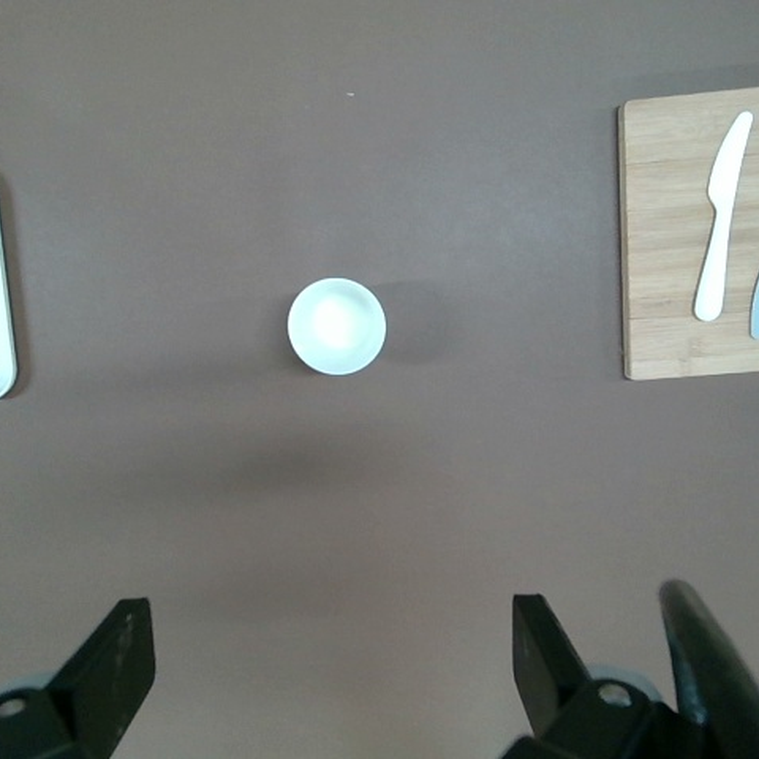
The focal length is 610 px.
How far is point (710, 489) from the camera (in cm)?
57.3
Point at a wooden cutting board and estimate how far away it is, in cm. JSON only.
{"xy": [669, 135], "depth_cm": 51.1}
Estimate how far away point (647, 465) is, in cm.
57.2
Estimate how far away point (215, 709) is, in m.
0.633
